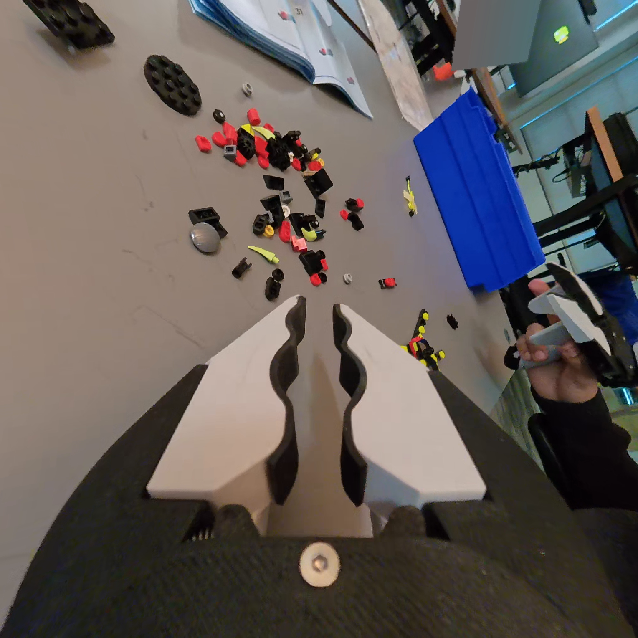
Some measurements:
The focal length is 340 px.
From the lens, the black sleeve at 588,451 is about 43 cm away.
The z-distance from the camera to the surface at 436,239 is 51 cm.
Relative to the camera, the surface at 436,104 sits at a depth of 297 cm.
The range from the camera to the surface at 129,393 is 13 cm.
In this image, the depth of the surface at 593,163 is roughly 151 cm.
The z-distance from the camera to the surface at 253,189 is 23 cm.
